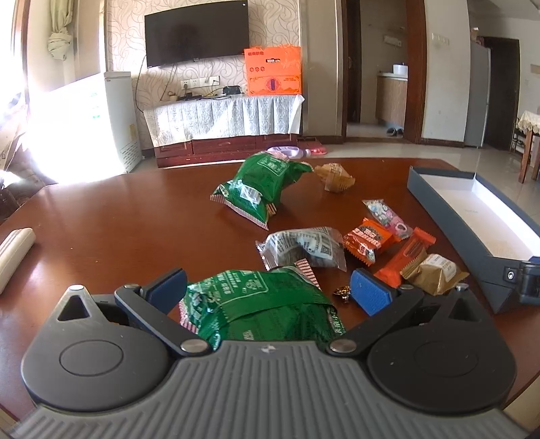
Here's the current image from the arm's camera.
Along the image's horizontal, which way should someone push the tan wrapped snack to move it toward the brown pouch at (432, 274), right or left?
Right

Would a leftward swipe starting at the tan wrapped snack, as seen by the camera, head toward the brown pouch at (432, 274)?
No

Someone named the side of the grey printed pouch at (304, 247) that the long orange bar is on and got it right. Which side did they name, right or left?
Right

If I tell someone to run a cable straight from the camera to one object, which needs more cable, the grey printed pouch at (304, 247) or the tan wrapped snack?
The tan wrapped snack

Which side edge, right or left, would the orange packet at (366, 238) leave the frame through if it took the longest horizontal path out?
Left

If you ran a tape measure from the lens to each object, which of the grey printed pouch at (304, 247) or the tan wrapped snack would give the larger reading?
The tan wrapped snack

